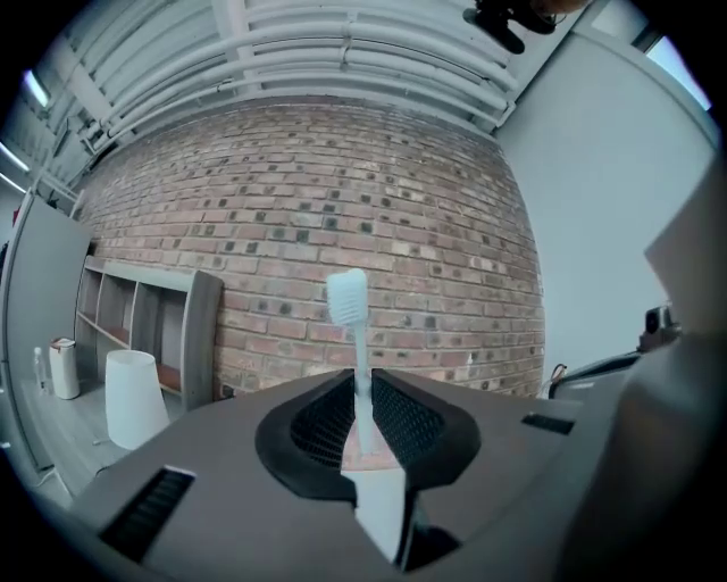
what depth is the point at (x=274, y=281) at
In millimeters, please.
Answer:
About 486 mm from the camera.
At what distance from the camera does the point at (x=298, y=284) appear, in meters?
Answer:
Around 0.494 m.
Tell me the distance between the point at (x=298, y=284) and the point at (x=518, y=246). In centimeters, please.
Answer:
Roughly 98.9 cm.
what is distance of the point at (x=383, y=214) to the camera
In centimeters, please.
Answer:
57.3 cm.
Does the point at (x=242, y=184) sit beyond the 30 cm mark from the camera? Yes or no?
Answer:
yes
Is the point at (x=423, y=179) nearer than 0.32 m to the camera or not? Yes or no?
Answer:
no
